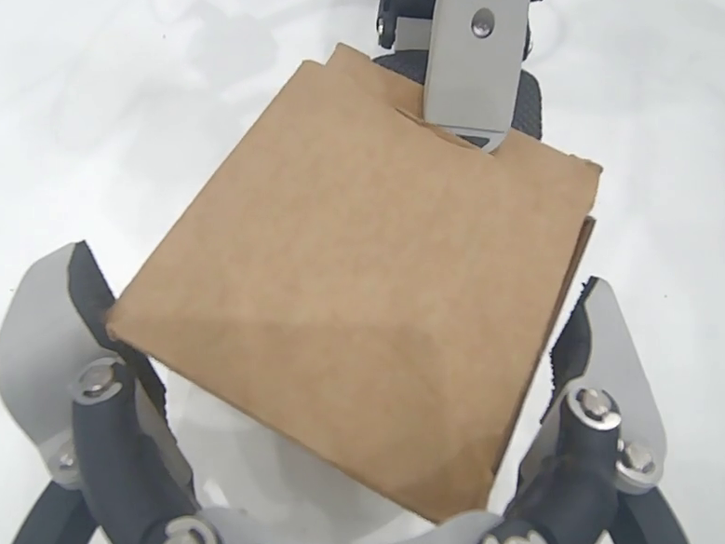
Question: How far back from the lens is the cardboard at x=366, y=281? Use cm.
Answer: 9.9

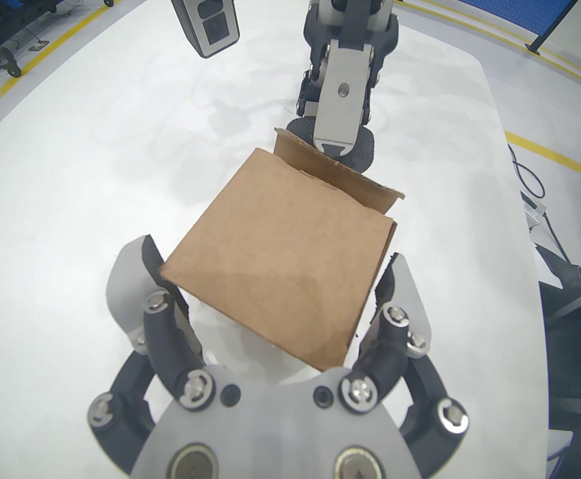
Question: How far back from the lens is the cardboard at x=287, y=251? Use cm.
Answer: 9.9

